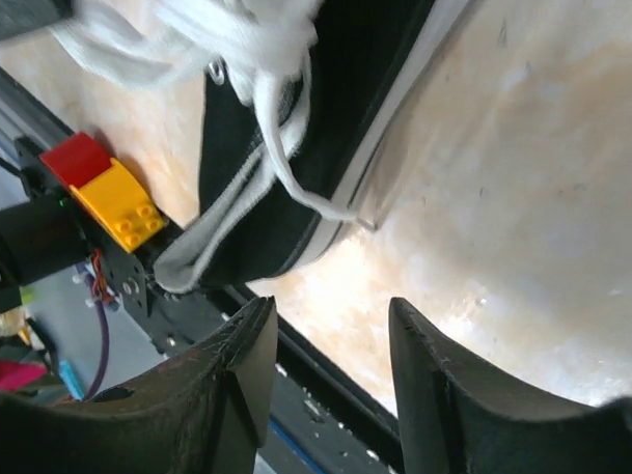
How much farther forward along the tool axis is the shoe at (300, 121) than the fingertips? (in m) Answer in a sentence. The remaining forward travel before the fingers are even with the shoe at (300, 121) is 0.027 metres.
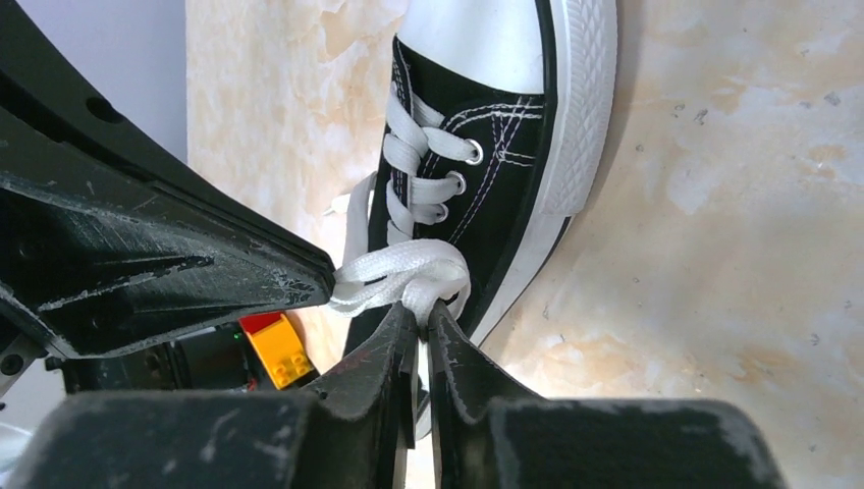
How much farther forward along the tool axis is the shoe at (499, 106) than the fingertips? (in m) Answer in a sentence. The remaining forward travel before the fingers are even with the shoe at (499, 106) is 0.041 metres.
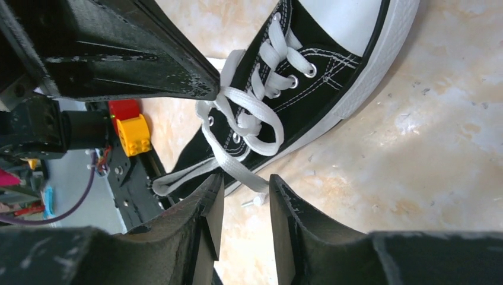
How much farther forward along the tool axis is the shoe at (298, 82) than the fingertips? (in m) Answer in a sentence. The remaining forward travel before the fingers are even with the shoe at (298, 82) is 0.063 metres.
